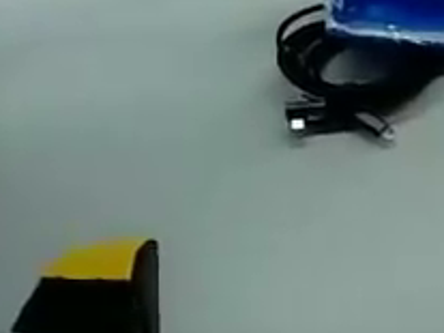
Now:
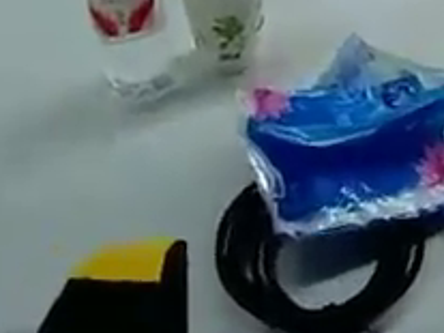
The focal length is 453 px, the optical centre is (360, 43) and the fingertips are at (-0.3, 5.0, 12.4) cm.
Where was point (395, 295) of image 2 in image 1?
[406, 95]
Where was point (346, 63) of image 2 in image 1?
out of view
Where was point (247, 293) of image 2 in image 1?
[292, 66]
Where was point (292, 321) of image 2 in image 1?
[318, 88]
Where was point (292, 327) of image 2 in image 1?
[316, 92]
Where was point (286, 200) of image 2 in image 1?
[341, 11]
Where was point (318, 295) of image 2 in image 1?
[345, 79]
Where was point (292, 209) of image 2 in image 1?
[344, 17]
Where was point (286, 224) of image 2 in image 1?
[335, 23]
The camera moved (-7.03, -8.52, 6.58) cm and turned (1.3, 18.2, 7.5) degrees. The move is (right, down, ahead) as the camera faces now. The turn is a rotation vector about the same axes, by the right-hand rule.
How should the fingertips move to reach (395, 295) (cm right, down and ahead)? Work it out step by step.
Match in image 1: (406, 95)
Lens distortion: too large to triangulate
Estimated depth ≈ 19.9 cm
Right of the camera ≈ 1.7 cm
Down from the camera ≈ 12.4 cm
From the fingertips = (right, down, depth) − fingertips = (1.7, 12.4, 19.9) − (-0.3, 5.0, 12.4) = (2.0, 7.4, 7.5) cm
Would closing now pinch that exact spot? no
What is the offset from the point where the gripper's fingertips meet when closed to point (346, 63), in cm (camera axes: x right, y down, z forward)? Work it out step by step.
Match in image 1: out of view, so can't triangulate
Estimated depth ≈ 32.6 cm
Right of the camera = (x − centre x) × depth / focal length = (346 − 360) × 32.6 / 453 = -1.0 cm
Down from the camera = (y − centre y) × depth / focal length = (63 − 43) × 32.6 / 453 = 1.4 cm
From the fingertips = (right, down, depth) − fingertips = (-1.0, 1.4, 32.6) − (-0.3, 5.0, 12.4) = (-0.7, -3.6, 20.2) cm
Would closing now pinch that exact spot? no
